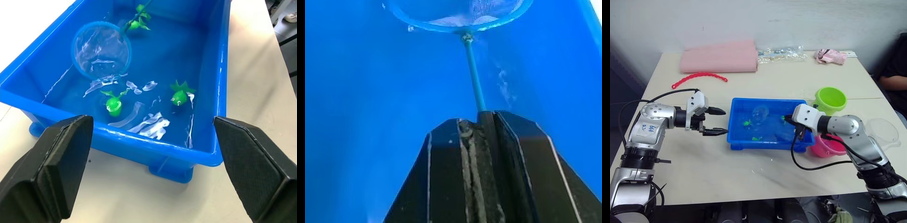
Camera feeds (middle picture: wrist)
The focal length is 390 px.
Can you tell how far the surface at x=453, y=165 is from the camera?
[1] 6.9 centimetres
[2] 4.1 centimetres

[1]

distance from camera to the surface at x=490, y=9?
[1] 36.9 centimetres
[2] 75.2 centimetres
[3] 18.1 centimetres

[3]

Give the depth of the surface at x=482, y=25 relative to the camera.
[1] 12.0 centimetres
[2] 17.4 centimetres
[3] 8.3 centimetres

[2]

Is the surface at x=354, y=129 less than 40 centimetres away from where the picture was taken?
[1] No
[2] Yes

[2]

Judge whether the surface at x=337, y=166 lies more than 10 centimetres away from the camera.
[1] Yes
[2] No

[1]

